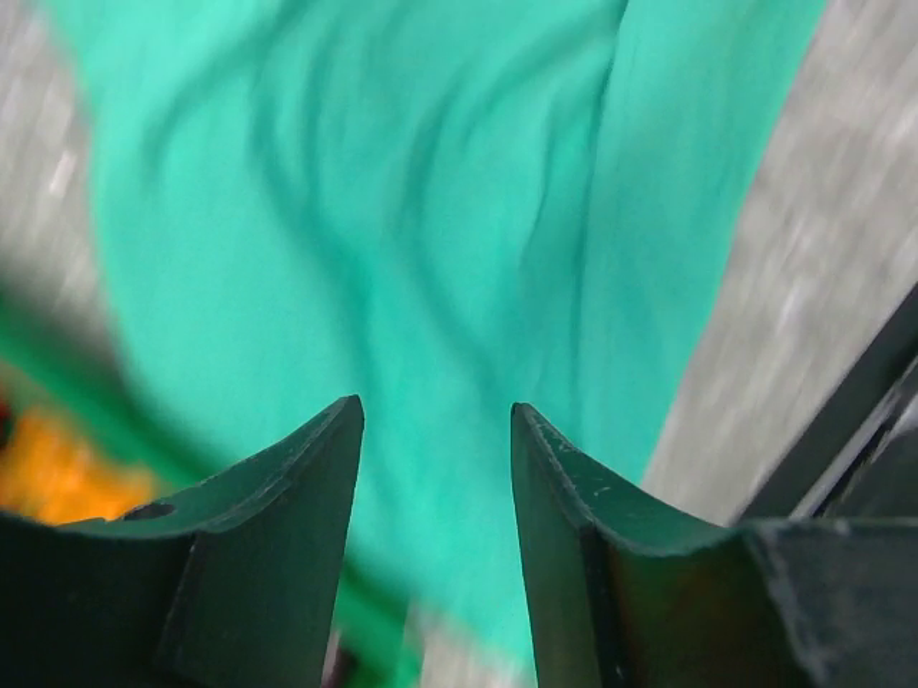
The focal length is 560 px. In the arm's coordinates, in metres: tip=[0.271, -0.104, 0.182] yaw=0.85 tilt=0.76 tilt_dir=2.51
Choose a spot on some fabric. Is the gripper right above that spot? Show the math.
Fabric: at (451, 211)
Where the gripper would land: (473, 343)
Error right in the image ~ -0.012 m
Error up in the image ~ 0.070 m
Image right, in the arm's axes = (cos(yaw), sin(yaw)) = (cos(0.85), sin(0.85)) = (0.660, 0.751)
Image up, in the arm's axes = (-sin(yaw), cos(yaw)) = (-0.751, 0.660)
Move = error right * image right + error up * image up = -0.012 * (0.660, 0.751) + 0.070 * (-0.751, 0.660) = (-0.060, 0.037) m
Goal = tip + move = (0.271, -0.104) + (-0.060, 0.037) = (0.211, -0.067) m
Length of the move = sqrt((-0.060)**2 + 0.037**2) = 0.070 m
Lined up (within 0.02 m)? 0.070 >= 0.02, so no
